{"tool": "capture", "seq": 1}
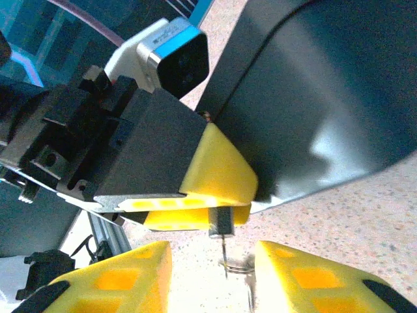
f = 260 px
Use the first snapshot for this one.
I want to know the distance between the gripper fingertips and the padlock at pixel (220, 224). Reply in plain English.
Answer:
It measures 0.033 m.
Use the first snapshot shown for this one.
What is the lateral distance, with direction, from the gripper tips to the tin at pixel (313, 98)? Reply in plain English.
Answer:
Probably 0.035 m right.
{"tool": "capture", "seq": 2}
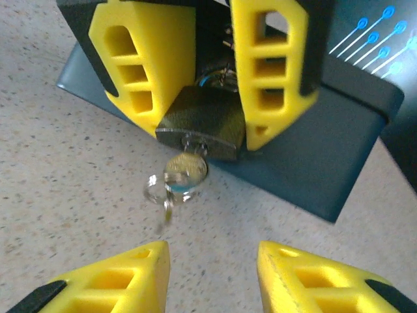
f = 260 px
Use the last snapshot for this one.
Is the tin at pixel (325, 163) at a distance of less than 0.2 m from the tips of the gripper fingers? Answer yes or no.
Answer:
Yes.
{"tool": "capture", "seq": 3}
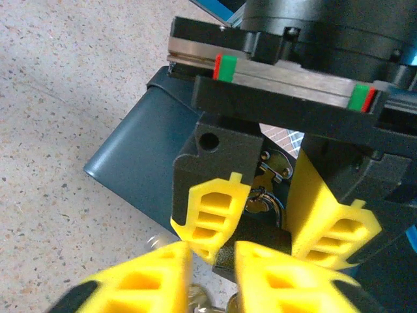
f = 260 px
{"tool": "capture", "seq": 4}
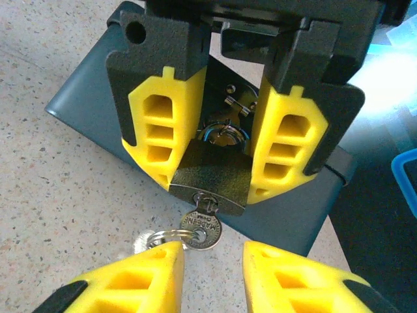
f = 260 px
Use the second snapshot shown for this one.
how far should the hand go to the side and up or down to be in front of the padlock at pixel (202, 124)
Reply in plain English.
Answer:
Jog 0.004 m left and 0.042 m up.
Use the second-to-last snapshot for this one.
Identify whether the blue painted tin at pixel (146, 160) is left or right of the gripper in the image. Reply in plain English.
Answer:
From what I can see, left.
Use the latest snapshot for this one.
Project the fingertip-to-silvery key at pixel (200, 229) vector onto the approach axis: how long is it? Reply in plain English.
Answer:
Roughly 0.011 m.
